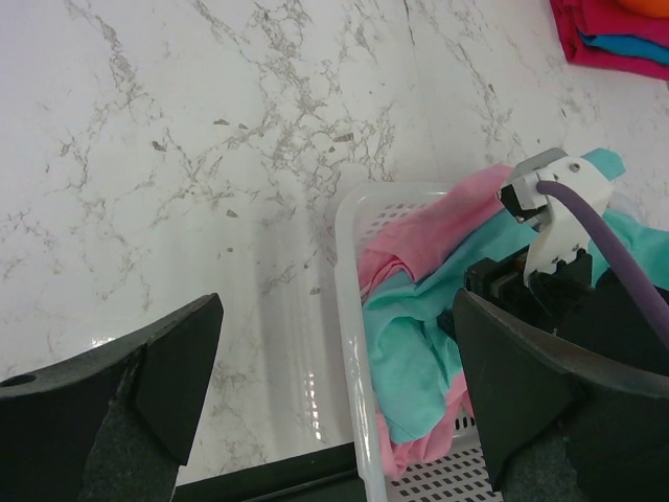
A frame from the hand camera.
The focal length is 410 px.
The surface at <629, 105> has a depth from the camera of 64cm.
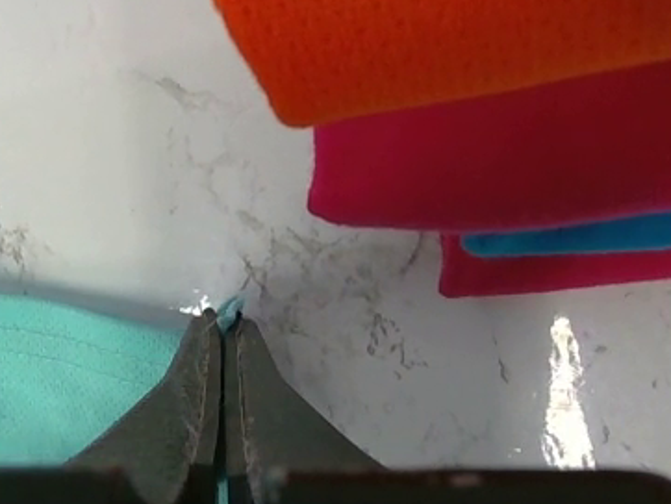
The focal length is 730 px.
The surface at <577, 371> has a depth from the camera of 15cm.
